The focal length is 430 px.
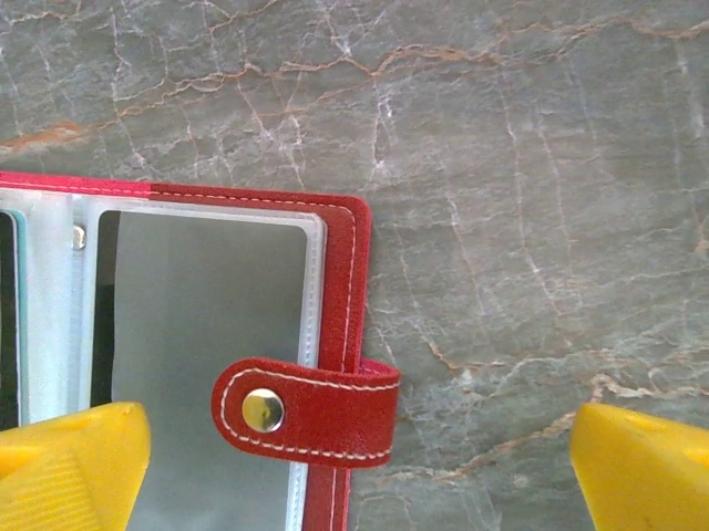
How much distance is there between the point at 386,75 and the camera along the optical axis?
11.1cm

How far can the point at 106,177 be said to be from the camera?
11.8 cm

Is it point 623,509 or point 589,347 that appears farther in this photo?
point 589,347

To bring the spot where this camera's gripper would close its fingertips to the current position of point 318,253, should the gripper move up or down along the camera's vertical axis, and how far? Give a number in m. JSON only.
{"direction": "up", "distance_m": 0.037}

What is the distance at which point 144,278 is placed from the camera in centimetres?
11.3

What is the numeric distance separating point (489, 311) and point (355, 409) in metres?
0.043

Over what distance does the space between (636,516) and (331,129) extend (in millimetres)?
103

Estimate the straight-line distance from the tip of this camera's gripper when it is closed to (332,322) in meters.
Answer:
0.027

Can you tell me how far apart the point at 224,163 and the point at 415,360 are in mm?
73

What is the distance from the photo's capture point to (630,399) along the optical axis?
110 millimetres

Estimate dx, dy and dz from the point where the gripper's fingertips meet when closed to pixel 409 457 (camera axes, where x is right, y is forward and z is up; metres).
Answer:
(0.013, 0.022, -0.017)

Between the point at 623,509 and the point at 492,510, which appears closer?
the point at 623,509

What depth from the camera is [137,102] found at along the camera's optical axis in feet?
0.381

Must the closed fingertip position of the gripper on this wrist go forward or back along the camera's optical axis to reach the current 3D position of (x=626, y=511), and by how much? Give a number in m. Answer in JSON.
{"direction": "back", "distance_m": 0.017}

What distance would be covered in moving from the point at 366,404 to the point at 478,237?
5.0 cm

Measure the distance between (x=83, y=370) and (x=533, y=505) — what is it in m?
0.125

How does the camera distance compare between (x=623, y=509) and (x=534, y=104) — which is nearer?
(x=623, y=509)

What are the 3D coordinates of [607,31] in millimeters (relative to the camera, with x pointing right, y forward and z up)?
(62, 106, 57)

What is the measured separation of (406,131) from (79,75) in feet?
0.296

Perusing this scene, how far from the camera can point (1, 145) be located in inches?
4.71

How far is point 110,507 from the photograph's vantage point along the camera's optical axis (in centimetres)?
8.0

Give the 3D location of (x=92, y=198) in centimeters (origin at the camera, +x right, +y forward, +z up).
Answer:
(-7.0, 11.3, 1.7)

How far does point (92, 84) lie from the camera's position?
11.7 cm

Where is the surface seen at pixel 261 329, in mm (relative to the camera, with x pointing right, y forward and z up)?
(-25, 111, -17)

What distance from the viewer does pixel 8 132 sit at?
0.391ft
